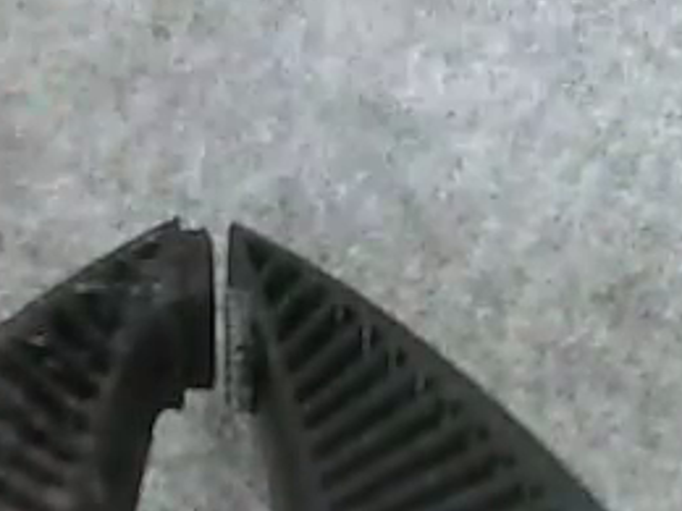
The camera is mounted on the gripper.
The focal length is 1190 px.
1. Let me know the depth of the point at (108, 407). (Unit: metres) Roughly is fine.
0.10 meters
2. Let me know the depth of the point at (247, 150). (Unit: metres) Roughly is fine.
0.14 meters
3. Let me know the depth of the point at (308, 321). (Unit: metres) Roughly is fine.
0.12 meters
4. Let me know the depth of the point at (216, 404). (Unit: metres) Roughly is fine.
0.14 meters
5. Let me know the depth of the point at (497, 37). (Unit: metres) Roughly is fine.
0.14 meters
6. Let me know the depth of the point at (515, 32). (Unit: metres) Roughly is fine.
0.14 meters
7. If I drew a straight line from the point at (515, 32) to the point at (247, 150), how long would it be? (Unit: metres) Roughly is fine.
0.03 meters
8. For this image, determine the depth of the point at (457, 153). (Unit: metres) Roughly is fine.
0.14 meters
